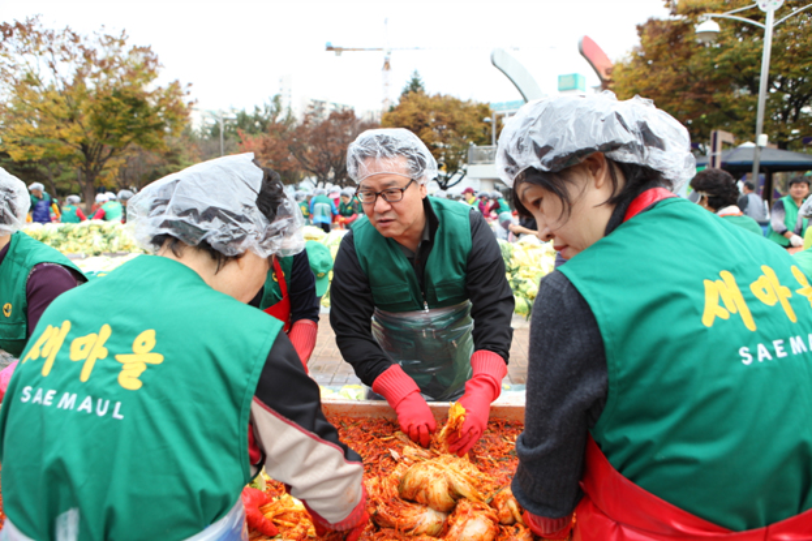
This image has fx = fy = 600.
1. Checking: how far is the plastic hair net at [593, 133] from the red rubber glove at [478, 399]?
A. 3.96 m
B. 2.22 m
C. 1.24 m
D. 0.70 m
D. 0.70 m
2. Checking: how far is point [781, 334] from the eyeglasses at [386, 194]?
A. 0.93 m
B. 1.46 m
A. 0.93 m
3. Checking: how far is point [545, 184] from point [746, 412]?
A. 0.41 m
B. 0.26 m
A. 0.41 m
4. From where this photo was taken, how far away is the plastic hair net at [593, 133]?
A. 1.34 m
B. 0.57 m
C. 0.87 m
C. 0.87 m
